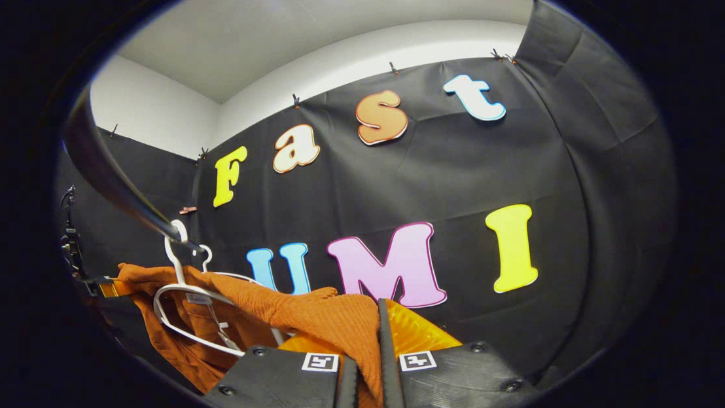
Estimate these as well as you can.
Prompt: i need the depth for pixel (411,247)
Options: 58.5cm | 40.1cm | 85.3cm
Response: 58.5cm

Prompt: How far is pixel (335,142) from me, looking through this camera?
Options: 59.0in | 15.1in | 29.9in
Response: 29.9in

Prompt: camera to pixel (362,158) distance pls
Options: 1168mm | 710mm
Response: 710mm

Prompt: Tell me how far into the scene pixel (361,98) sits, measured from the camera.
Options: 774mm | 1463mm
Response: 774mm

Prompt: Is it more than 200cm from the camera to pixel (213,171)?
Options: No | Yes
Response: No

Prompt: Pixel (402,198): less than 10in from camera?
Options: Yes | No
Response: No

